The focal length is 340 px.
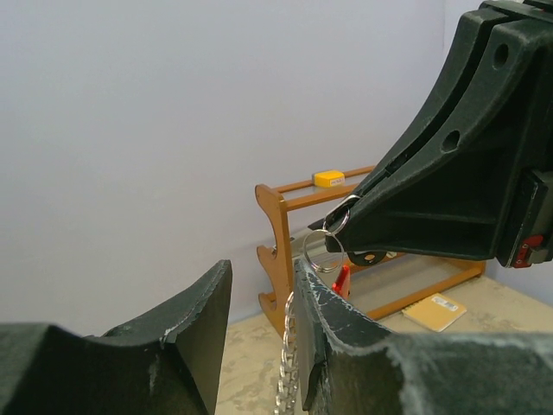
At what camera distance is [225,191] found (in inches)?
26.96

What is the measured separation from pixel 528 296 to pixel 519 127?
0.791 m

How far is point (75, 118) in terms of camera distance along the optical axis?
551mm

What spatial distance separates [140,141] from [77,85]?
5.00 inches

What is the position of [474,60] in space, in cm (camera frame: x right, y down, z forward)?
(7.7, -5.9, 13.2)

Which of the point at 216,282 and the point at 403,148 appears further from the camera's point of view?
the point at 403,148

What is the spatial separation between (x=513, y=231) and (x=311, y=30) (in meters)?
0.641

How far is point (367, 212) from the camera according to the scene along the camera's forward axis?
0.533ft

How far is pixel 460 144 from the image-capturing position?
0.128m

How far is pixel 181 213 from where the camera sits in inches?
26.05

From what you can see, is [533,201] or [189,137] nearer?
[533,201]

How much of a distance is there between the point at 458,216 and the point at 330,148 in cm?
61.9

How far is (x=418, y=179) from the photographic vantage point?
0.144 m

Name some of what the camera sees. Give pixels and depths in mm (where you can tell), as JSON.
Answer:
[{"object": "red strip", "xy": [343, 280]}, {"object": "tan booklet", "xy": [436, 309], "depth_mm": 679}, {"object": "rings", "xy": [324, 247]}]

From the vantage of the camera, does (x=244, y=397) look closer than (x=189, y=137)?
Yes

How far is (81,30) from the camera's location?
1.719 feet

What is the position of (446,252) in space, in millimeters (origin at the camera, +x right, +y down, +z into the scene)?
(81, 21, 164)

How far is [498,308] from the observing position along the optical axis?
2.211 ft
